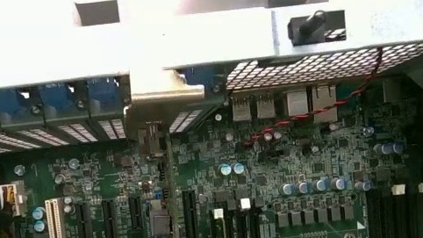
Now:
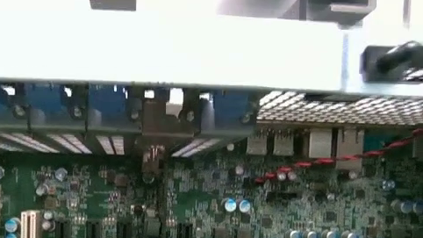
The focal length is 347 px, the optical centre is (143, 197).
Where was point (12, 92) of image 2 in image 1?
[27, 96]
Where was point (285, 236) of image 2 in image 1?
[280, 190]
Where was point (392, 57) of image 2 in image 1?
[309, 24]
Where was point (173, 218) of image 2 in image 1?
[177, 188]
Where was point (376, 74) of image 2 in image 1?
[300, 38]
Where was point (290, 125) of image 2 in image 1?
[268, 89]
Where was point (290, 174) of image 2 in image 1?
[276, 134]
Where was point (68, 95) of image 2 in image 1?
[72, 91]
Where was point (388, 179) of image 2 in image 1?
[367, 126]
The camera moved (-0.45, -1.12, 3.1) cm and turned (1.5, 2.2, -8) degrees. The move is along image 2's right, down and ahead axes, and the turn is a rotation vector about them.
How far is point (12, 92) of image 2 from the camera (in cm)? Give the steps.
In image 1: (27, 96)
Lens distortion: small
Corrected for the turn = (27, 96) rotated by (-1.5, -2.2, 8) degrees = (28, 88)
Disparity in x = 28 - 12 = 16 px
Pixels from centre = 28 - 143 = -115 px
Depth = (focal length · move right - pixels from centre · move ahead) / disparity = (347 · (-0.45) - (-115) · 3.1) / 16 = (-156.15 - (-356.5)) / 16 = 200.35 / 16 = 12.5 cm
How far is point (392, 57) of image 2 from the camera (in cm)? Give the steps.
In image 1: (309, 24)
Lens distortion: small
Corrected for the turn = (309, 24) rotated by (-1.5, -2.2, 8) degrees = (312, 61)
Disparity in x = 312 - 392 = -80 px
Pixels from centre = 312 - 143 = 169 px
Depth = (focal length · move right - pixels from centre · move ahead) / disparity = (347 · (-0.45) - 169 · 3.1) / (-80) = (-156.15 - 523.9) / (-80) = -680.05 / (-80) = 8.5 cm
